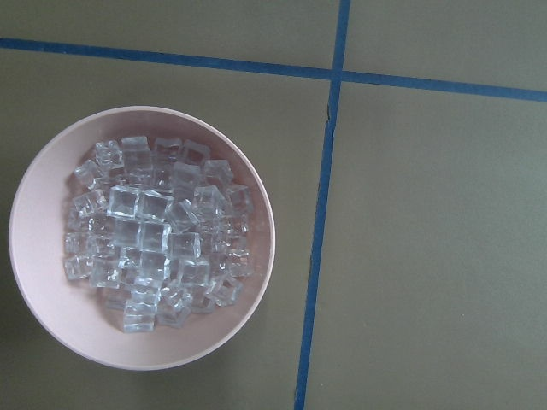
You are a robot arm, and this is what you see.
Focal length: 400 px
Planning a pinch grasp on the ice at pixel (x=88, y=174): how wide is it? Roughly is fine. The breadth of the ice at pixel (x=88, y=174) is about 2 cm.
